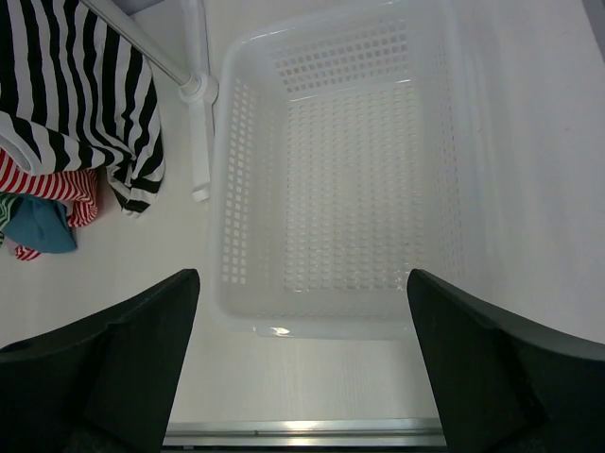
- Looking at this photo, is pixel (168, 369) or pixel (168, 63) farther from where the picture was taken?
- Pixel (168, 63)
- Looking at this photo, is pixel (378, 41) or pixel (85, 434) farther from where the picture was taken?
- Pixel (378, 41)
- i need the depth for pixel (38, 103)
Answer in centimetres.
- About 43.7 cm
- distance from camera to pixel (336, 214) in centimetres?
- About 45.8 cm
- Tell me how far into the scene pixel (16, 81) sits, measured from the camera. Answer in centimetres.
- About 41.8 cm
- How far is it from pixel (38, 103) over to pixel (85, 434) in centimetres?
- About 49.4 cm
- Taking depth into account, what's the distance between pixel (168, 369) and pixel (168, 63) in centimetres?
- About 48.9 cm
